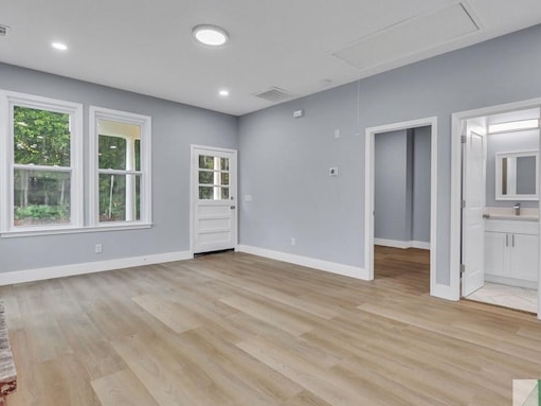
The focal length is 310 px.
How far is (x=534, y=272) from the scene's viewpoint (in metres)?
3.74

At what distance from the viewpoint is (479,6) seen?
103 inches

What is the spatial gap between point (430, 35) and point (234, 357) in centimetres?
353

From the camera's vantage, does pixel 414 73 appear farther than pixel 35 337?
Yes

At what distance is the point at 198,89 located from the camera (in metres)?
4.90

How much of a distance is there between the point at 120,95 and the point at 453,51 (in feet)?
15.7

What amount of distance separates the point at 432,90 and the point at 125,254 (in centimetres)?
504

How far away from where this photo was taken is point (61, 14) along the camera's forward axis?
292 centimetres

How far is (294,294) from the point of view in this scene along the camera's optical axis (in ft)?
12.2

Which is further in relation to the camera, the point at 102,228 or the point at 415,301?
the point at 102,228

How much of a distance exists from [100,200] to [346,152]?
388cm

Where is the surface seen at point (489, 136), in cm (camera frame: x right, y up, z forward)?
(349, 106, 473)

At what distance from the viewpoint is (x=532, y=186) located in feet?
14.2

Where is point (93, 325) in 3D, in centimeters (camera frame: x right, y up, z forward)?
(-159, -111, 286)

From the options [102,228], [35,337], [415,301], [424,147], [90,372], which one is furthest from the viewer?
[424,147]

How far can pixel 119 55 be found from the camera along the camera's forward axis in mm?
3763

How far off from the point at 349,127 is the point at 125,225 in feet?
12.7

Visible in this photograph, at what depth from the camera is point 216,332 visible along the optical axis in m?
2.70

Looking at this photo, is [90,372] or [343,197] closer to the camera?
[90,372]

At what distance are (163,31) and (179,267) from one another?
3.43m

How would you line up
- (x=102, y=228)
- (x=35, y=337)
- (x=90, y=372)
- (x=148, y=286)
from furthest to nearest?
(x=102, y=228) > (x=148, y=286) > (x=35, y=337) > (x=90, y=372)

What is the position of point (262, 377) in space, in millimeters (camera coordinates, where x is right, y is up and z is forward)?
(-52, -1139, 2022)

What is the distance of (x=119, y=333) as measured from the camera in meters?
2.70
